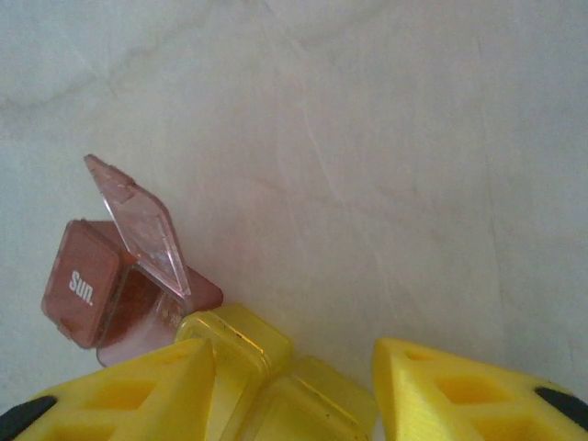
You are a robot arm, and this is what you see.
nearest to cam (the brown box at column 82, row 289|the surface at column 28, row 230) = The brown box at column 82, row 289
the surface at column 101, row 36 z-depth = 6in
3D dist the brown box at column 82, row 289 to the surface at column 427, row 221 = 4in
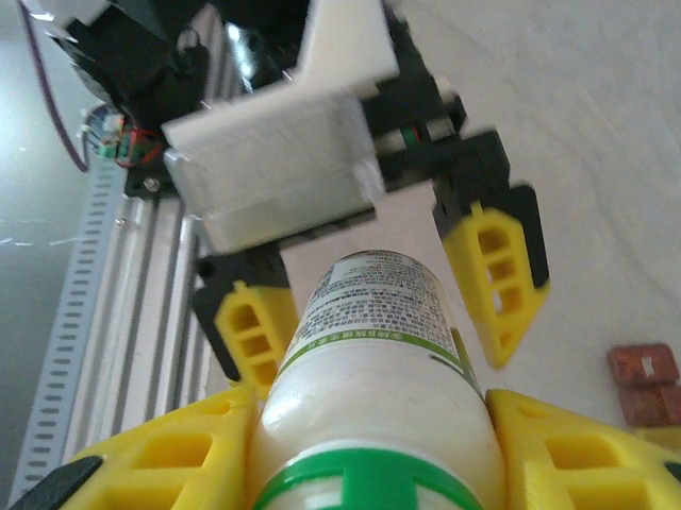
nearest to cam (the surface at column 492, row 169|the green cap at column 362, row 491) = The green cap at column 362, row 491
the surface at column 334, row 153 z-depth = 3in
3D dist the surface at column 537, row 324 to the green cap at column 362, row 491 = 13in
